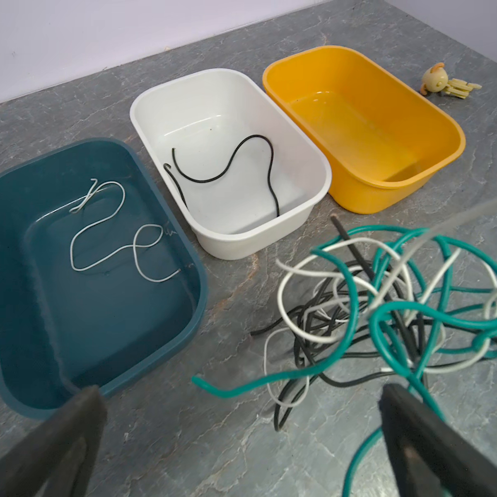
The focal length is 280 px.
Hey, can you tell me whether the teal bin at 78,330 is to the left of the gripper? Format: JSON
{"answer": true}
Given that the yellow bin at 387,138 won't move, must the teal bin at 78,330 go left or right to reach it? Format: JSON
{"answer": "right"}
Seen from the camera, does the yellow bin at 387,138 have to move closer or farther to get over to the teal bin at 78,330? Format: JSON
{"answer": "closer"}
